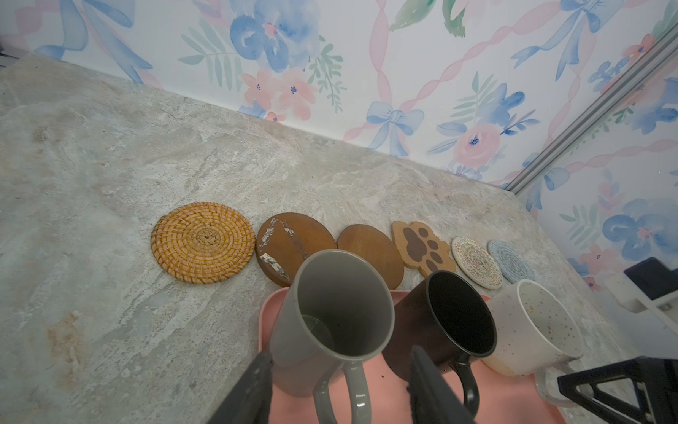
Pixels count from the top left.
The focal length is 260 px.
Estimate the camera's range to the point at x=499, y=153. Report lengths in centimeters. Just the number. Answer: 74.0
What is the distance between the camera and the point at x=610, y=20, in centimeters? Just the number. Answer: 54.0
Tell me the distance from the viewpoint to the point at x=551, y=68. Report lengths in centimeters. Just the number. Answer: 59.2
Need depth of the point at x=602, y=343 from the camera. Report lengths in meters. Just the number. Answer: 0.483
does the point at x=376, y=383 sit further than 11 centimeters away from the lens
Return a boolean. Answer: true
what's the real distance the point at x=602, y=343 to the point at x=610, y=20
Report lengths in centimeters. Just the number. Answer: 60.5
